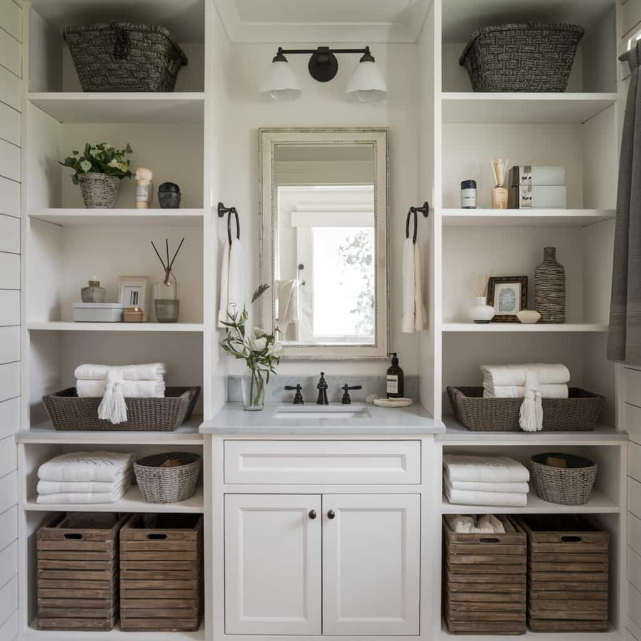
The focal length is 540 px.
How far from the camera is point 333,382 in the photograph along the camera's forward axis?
2.53 m

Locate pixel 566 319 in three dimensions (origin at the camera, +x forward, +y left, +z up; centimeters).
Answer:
(247, -112, 0)

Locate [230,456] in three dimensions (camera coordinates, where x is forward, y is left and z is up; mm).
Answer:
(2045, 339, -513)

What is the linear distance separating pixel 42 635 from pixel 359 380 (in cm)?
163

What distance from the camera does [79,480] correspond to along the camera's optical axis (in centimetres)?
214

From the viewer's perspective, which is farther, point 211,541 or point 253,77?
point 253,77

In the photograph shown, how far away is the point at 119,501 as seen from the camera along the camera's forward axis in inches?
85.2

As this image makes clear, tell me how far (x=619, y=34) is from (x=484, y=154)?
659 millimetres

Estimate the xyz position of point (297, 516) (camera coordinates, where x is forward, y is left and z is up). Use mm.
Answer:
(2041, 88, -736)

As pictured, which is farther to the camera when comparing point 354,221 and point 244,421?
point 354,221

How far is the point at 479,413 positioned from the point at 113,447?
5.42 feet

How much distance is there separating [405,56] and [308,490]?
197cm

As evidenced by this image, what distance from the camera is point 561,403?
6.97 ft

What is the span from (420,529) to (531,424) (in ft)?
1.91

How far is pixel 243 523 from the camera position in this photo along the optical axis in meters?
2.05

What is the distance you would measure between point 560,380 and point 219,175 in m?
1.65

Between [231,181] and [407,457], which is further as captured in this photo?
[231,181]

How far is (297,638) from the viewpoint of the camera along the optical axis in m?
2.05

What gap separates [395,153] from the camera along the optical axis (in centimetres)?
252

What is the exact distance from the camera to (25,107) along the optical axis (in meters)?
2.15

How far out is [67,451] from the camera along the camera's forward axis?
8.13 feet
